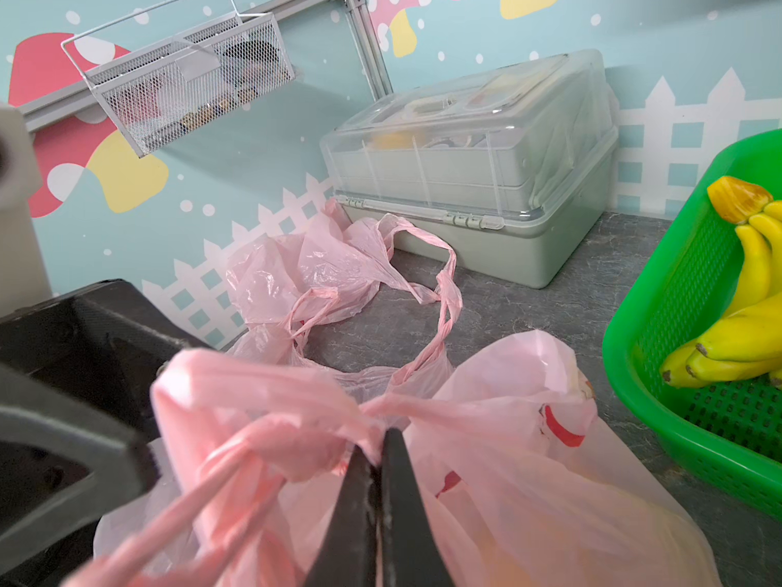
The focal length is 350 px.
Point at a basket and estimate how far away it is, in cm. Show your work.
Pixel: (164, 89)
Edges: (98, 101), (271, 14)
Size in the image = √((271 − 98)² + (101 − 14)²) = 194 px
Real size ≈ 24.9 cm
Distance from the camera = focal length × real size ÷ size in the image = 350 × 24.9 ÷ 194 = 44.9 cm
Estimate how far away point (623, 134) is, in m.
0.487
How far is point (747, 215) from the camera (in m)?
0.306
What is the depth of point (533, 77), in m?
0.399
